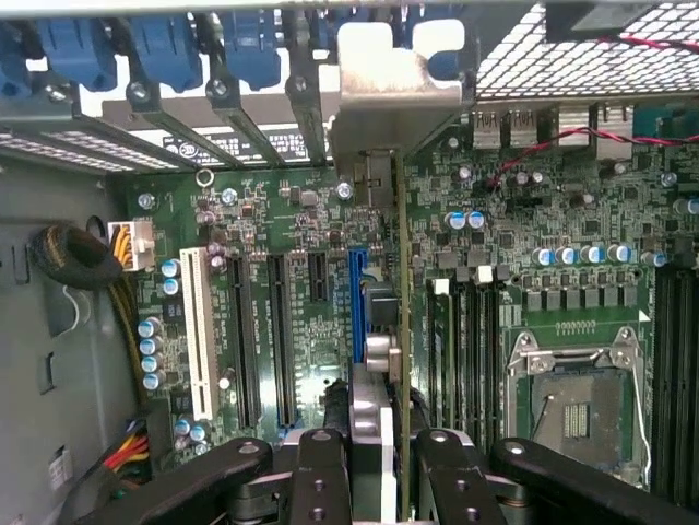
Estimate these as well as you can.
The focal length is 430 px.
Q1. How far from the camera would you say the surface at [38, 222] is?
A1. The camera is 16.2 cm from the surface at [38, 222].

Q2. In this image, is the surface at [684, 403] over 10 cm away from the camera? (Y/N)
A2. Y

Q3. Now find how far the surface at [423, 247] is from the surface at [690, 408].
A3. That's roughly 17.4 cm.

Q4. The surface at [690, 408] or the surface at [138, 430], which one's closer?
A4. The surface at [138, 430] is the nearer one.

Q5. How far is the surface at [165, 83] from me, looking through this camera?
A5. Around 10.1 cm.

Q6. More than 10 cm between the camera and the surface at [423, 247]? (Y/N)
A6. Y

